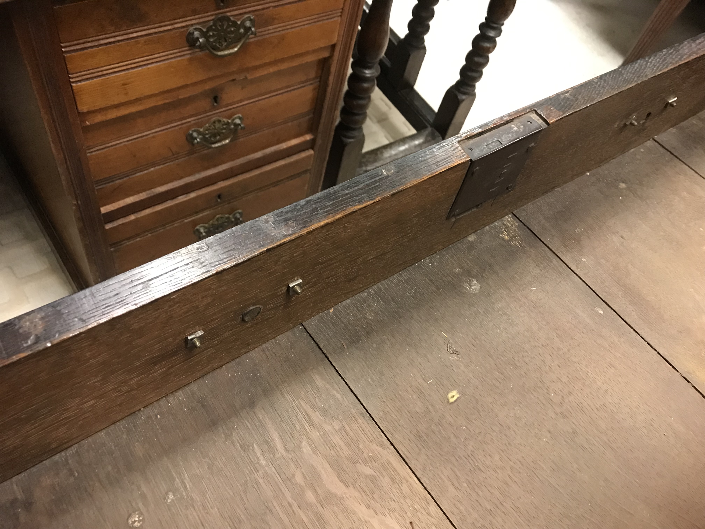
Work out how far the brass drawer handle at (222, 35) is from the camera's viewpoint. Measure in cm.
88.9 cm
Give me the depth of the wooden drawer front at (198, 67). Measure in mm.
913 mm
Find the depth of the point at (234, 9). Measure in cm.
87.7 cm
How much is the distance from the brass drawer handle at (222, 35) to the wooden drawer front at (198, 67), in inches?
1.9 in
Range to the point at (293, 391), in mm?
780 mm
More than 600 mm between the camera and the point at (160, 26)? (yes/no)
yes
